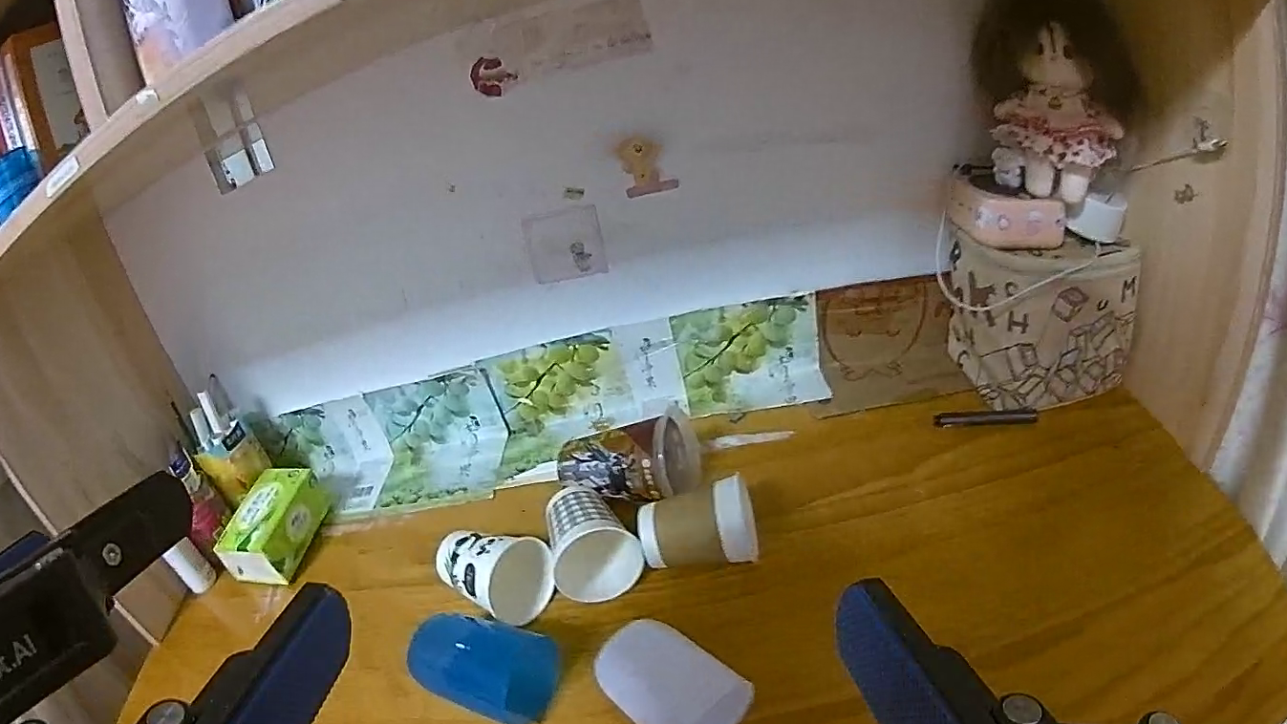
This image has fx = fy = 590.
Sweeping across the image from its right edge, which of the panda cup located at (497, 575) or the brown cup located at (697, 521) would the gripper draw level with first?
The brown cup
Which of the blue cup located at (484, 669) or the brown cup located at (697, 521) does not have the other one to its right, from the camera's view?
The brown cup
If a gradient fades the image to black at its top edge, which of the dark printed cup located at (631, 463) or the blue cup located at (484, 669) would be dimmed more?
The dark printed cup
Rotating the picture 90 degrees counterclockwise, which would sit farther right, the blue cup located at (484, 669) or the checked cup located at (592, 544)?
The blue cup
